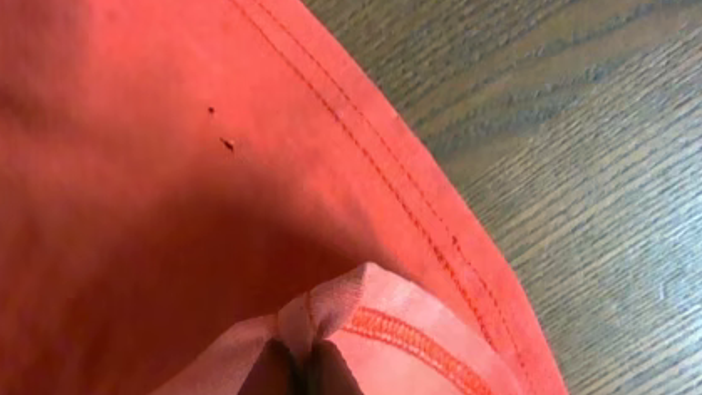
* **measured depth of the spot at pixel (x=94, y=27):** 15.6 centimeters
* **sensor-to-spot at pixel (x=47, y=169) distance:** 16.7 centimeters
* **the spot at pixel (x=644, y=360) depth value:** 15.9 centimeters
* **camera range to the spot at pixel (x=448, y=107):** 15.5 centimeters
* **the spot at pixel (x=630, y=41) camera depth:** 14.8 centimeters
* **true distance the spot at pixel (x=47, y=169) to the spot at pixel (x=208, y=87):** 6.1 centimeters
* **the spot at pixel (x=208, y=87) depth estimate:** 15.9 centimeters
* **estimated depth of the spot at pixel (x=42, y=97):** 16.2 centimeters
